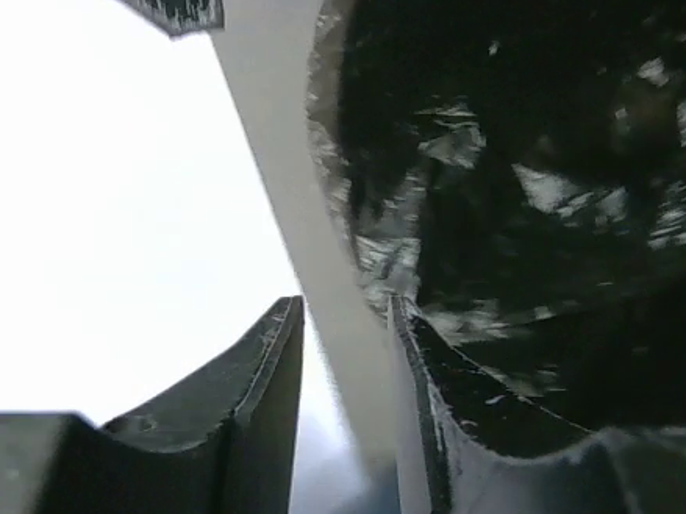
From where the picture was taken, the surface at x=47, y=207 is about 0.546 m away.
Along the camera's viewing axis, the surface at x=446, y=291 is 0.236 m out.
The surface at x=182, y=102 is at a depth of 0.660 m.
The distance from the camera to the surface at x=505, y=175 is 0.262 m.
